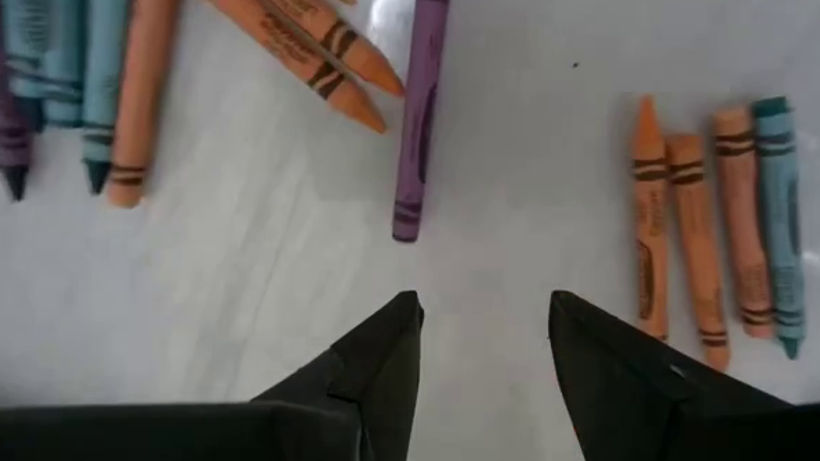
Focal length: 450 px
1. If the gripper visits the teal crayon seen at column 96, row 113 and then comes home, is the outward part of the trip rightward as seen from the wrist camera?
No
2. To push the teal crayon seen at column 96, row 113 off the nearer of the photo's left and right edges, which side of it do I poke, left or right?
Right
3. From the camera's view, to sweep the teal-blue crayon seen at column 776, row 134 away from the gripper, do you sweep to the left?
No
4. If the camera were centred on the purple crayon seen at column 426, row 64 and should pan to centre the orange wax crayon seen at column 735, row 139, which pan direction would be an error, left or right?
Left
5. If something struck the teal-blue crayon seen at column 776, row 134 on its left as seen in the photo, would the teal-blue crayon seen at column 776, row 134 move toward the middle or the edge of the frame?
The edge
6. Calling sorted(objects, key=lambda o: o.y) on pixel coordinates with y pointing down, which is last, the teal-blue crayon seen at column 776, row 134 or the purple crayon seen at column 426, row 64?
The teal-blue crayon
